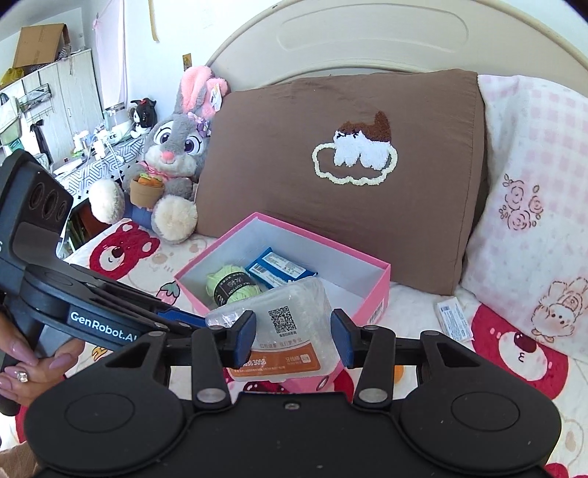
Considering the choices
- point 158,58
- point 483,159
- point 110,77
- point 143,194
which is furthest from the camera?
point 110,77

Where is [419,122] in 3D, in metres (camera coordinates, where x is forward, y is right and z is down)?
(0.314, 0.176, -0.182)

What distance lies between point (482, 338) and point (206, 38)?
111.7cm

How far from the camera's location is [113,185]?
1.825 feet

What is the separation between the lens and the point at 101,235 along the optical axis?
729 millimetres

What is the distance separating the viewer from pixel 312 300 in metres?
0.13

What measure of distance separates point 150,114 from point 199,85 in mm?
769

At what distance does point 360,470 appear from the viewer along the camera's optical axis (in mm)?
36

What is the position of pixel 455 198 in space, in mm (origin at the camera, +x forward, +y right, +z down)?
(324, 228, -78)

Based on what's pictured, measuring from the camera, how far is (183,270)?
1.424 feet

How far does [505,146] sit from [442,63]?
0.17 m

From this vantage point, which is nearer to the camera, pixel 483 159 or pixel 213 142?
pixel 483 159

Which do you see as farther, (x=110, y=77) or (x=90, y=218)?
(x=110, y=77)

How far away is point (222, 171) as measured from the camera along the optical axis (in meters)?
0.58

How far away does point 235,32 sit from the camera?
1.707ft

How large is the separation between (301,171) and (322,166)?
0.04m

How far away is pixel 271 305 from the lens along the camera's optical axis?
13.1 cm

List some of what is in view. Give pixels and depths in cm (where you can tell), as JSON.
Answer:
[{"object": "floss box", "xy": [283, 323], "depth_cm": 13.2}, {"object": "pink box", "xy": [330, 242], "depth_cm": 41.0}, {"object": "brown pillow", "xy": [330, 147], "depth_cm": 41.1}, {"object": "pink checked pillow", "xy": [533, 220]}, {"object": "small white packet", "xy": [454, 320], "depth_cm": 35.9}, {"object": "headboard", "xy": [367, 36], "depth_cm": 35.3}]
